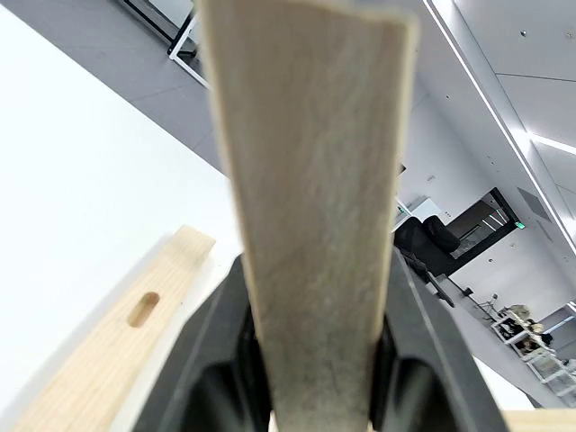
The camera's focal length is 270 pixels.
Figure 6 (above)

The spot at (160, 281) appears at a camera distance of 26.3 cm.
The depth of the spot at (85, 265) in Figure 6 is 22.0 cm.
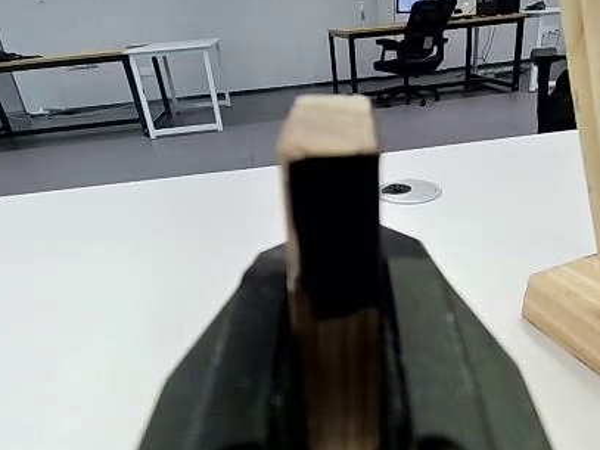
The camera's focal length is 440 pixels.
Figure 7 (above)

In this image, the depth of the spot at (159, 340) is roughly 24.4 cm.
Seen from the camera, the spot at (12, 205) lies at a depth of 44.2 cm.
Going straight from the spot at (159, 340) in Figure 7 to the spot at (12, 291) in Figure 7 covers 13.3 cm.
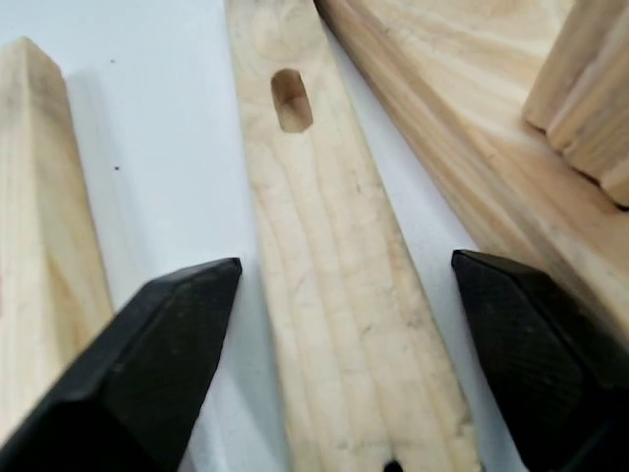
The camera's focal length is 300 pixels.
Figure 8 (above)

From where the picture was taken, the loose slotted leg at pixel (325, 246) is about 7.7 cm away.
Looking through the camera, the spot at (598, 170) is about 7.1 cm away.
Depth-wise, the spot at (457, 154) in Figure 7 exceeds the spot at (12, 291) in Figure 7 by 17.8 cm.
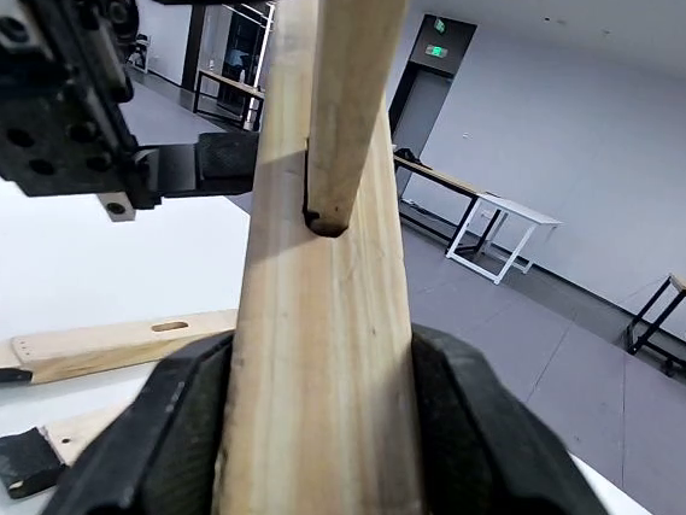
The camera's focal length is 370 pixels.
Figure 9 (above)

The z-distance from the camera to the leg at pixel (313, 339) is 8.1 cm.
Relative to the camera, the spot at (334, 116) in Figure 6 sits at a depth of 4.2 cm.
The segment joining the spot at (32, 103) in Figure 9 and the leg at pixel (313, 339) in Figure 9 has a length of 10.4 cm.
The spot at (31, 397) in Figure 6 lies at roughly 14.6 cm from the camera.
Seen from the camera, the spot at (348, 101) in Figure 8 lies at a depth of 9.2 cm.
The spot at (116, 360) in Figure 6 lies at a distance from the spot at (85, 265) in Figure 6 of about 8.3 cm.
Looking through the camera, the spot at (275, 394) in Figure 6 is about 6.1 cm away.
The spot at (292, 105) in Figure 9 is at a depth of 12.3 cm.
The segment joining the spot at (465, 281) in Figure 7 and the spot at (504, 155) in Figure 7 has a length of 25.3 cm.
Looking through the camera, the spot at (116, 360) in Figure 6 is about 19.0 cm away.
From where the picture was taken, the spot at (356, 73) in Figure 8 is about 13.5 cm away.
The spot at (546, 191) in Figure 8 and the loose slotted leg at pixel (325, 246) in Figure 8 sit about 5.7 cm from each other.
